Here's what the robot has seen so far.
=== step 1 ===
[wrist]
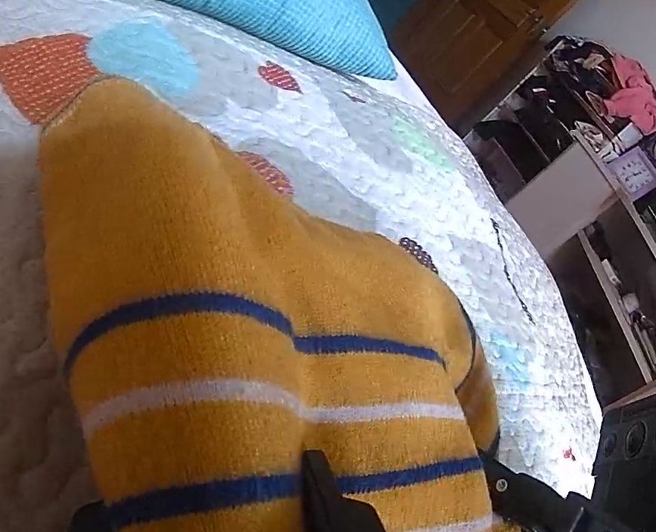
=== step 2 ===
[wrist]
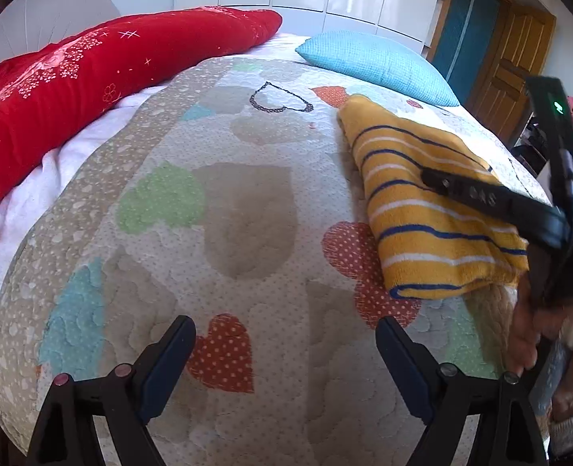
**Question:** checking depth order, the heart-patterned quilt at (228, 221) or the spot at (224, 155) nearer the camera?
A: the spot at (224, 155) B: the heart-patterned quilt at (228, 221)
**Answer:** B

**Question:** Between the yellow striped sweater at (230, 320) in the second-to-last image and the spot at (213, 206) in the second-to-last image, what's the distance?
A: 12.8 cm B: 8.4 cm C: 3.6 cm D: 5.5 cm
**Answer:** C

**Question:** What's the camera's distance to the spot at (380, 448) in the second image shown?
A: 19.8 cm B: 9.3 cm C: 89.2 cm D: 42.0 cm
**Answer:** B

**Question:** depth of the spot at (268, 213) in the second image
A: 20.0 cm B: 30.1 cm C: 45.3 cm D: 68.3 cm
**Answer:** A

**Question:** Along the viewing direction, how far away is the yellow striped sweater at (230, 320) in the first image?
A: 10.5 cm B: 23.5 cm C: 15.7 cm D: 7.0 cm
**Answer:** A

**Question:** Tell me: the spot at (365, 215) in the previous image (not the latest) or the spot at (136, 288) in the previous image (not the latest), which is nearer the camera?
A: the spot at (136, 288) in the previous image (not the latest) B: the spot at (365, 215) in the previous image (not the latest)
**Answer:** A

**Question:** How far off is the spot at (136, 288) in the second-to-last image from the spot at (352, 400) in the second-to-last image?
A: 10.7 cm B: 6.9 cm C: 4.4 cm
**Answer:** B

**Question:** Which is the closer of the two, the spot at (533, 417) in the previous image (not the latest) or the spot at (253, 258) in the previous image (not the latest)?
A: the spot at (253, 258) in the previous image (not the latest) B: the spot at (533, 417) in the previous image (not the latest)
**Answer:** A

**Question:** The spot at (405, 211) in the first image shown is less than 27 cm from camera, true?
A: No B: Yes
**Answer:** A

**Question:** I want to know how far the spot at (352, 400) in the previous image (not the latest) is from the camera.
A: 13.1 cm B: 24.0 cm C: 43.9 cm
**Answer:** A

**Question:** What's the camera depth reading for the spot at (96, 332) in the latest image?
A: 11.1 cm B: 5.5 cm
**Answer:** A

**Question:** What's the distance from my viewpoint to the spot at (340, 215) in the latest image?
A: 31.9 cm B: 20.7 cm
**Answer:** B

